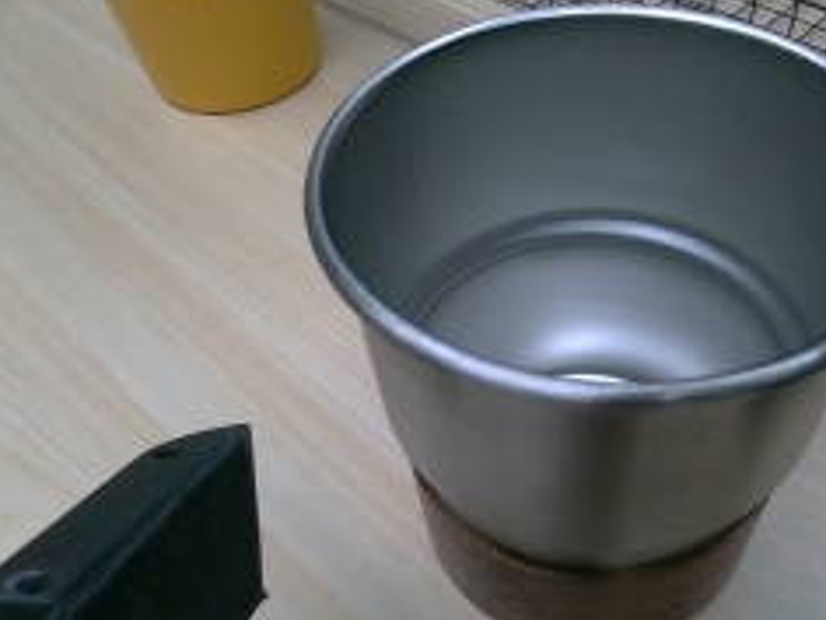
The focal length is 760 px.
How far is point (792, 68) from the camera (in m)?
0.110
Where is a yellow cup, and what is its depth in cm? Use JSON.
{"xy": [225, 36], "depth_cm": 23.2}
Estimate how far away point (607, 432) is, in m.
0.082
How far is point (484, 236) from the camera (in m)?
0.142
